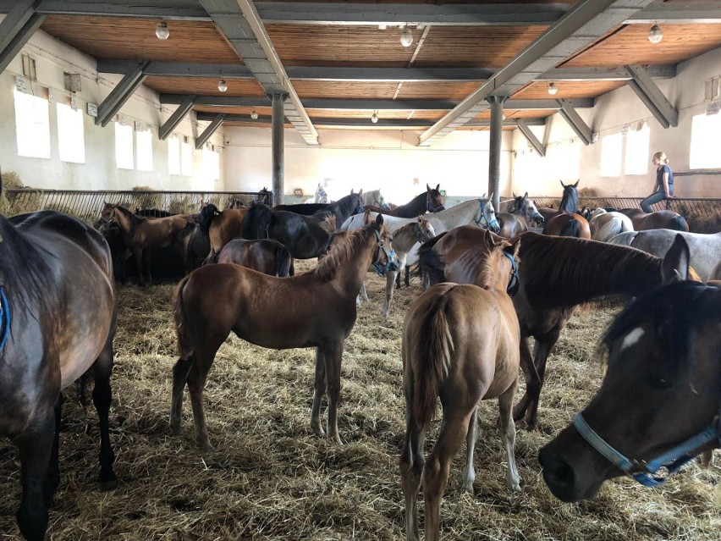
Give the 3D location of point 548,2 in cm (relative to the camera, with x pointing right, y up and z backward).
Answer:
(290, 413, -720)

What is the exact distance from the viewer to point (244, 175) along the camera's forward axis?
75.7ft

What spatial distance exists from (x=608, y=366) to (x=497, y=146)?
37.6 ft

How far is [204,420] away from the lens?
296 centimetres

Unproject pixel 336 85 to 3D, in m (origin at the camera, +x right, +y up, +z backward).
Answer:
(-0.68, 5.24, -13.24)

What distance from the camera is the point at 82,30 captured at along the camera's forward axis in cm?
910

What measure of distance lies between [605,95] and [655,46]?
5.27 metres

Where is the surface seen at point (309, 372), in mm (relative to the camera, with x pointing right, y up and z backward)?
(-467, -927, -4273)

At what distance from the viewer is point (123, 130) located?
41.3ft

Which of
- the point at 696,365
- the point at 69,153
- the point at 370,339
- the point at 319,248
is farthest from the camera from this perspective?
the point at 69,153

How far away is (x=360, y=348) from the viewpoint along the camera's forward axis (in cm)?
506

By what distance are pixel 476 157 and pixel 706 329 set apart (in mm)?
23220

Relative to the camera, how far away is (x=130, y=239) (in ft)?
26.6

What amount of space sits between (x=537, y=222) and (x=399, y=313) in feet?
19.0

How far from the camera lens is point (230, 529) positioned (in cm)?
221

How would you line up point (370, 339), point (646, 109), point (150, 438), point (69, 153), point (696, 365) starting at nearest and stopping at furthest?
1. point (696, 365)
2. point (150, 438)
3. point (370, 339)
4. point (69, 153)
5. point (646, 109)

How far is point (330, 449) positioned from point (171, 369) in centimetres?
203

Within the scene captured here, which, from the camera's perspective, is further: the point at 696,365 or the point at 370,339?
the point at 370,339

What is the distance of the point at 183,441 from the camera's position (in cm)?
304

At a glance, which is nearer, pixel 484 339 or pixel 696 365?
pixel 696 365

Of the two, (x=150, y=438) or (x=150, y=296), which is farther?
(x=150, y=296)

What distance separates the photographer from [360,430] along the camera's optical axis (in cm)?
325

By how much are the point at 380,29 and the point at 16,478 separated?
329 inches
